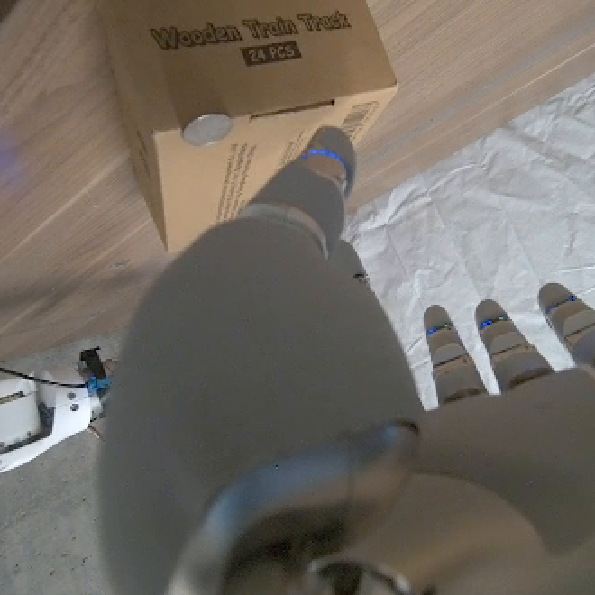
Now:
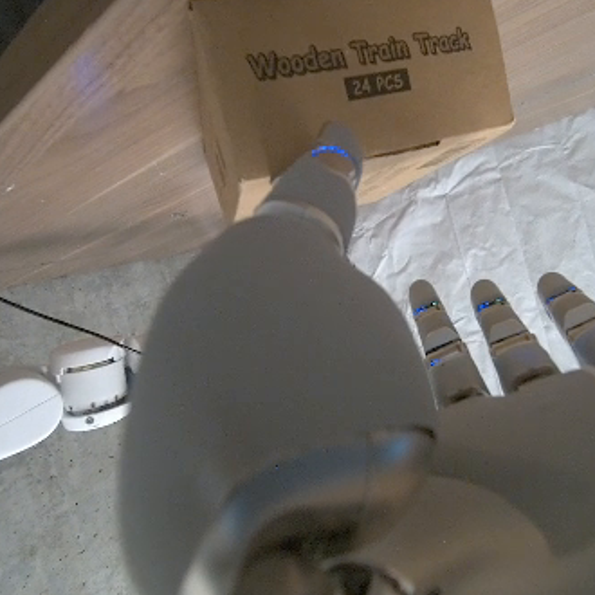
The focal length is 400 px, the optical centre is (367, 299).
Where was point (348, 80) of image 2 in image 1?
[244, 50]
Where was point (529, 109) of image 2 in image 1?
[438, 127]
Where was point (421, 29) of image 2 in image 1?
[304, 11]
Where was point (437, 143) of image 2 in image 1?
[331, 102]
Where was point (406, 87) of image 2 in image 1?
[297, 56]
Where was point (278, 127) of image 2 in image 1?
[184, 86]
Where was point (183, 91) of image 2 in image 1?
[102, 96]
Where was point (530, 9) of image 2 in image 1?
[404, 11]
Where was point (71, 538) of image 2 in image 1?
out of view
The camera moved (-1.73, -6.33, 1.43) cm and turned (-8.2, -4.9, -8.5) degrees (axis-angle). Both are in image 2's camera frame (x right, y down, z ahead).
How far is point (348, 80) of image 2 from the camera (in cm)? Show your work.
Same point in image 1: (244, 50)
Lens distortion: small, but non-square pixels can throw off triangulation
Depth by eye ~ 17.2 cm
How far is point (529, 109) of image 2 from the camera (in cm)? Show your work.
Same point in image 1: (438, 127)
Lens distortion: small, but non-square pixels can throw off triangulation
Depth by eye ~ 54.3 cm
